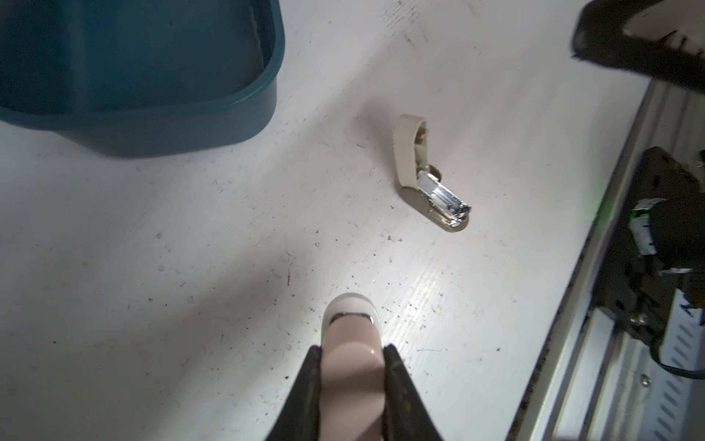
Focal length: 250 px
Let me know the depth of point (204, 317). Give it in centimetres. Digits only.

17.2

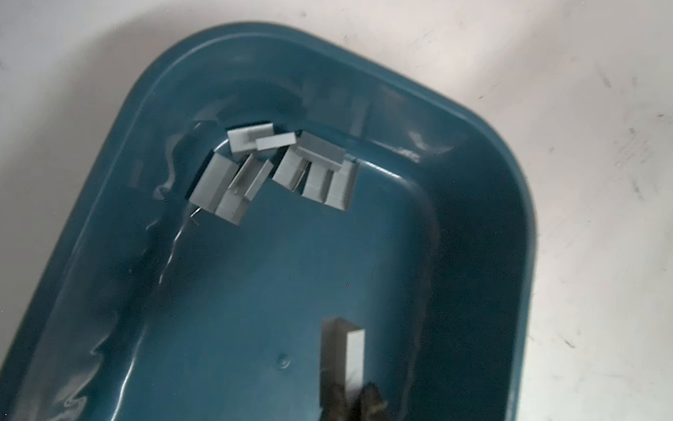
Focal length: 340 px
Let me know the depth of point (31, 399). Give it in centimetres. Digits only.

10.4

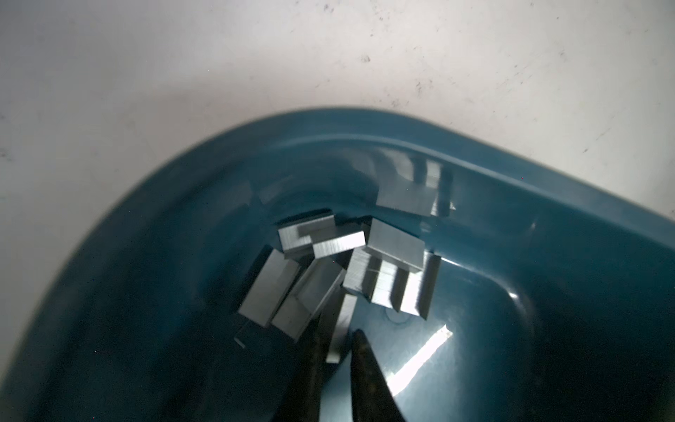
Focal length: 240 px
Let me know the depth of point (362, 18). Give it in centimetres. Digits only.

11.3

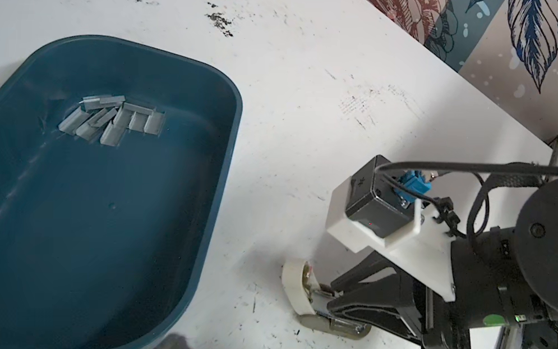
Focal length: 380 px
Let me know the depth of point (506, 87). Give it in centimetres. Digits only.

61.4

